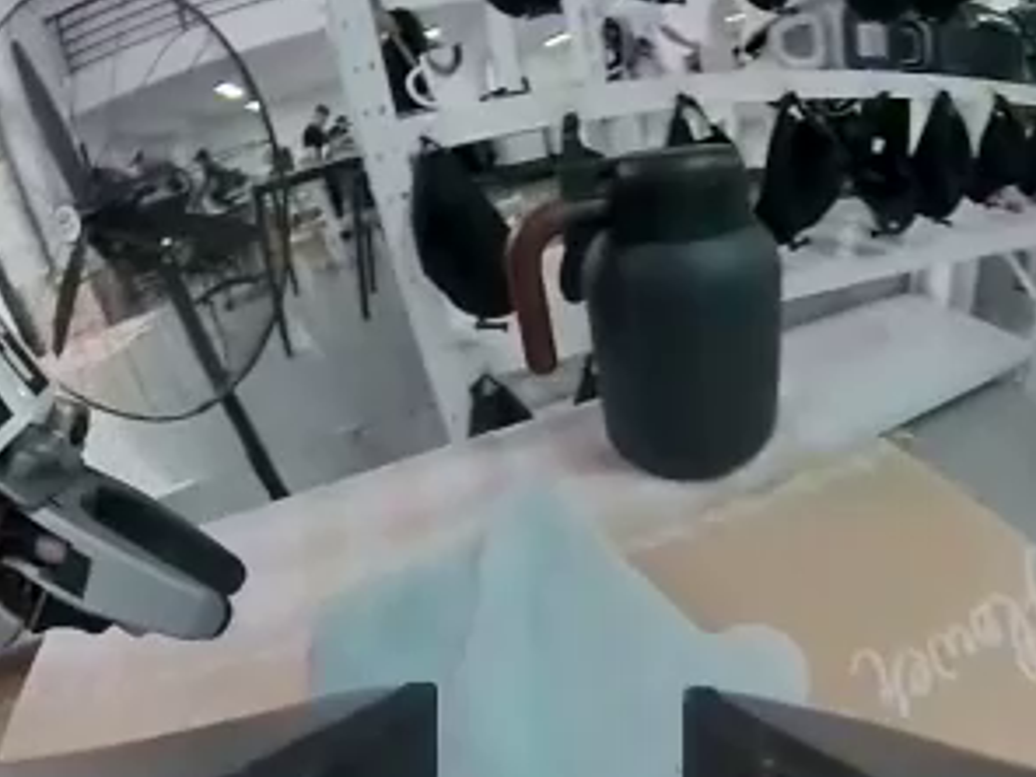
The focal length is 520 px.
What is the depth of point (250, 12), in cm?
363.4
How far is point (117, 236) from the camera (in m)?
0.698
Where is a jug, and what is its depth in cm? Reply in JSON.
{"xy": [677, 260], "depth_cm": 29.8}
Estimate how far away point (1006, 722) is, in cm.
18.7
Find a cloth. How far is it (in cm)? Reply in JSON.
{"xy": [544, 701], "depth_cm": 24.4}
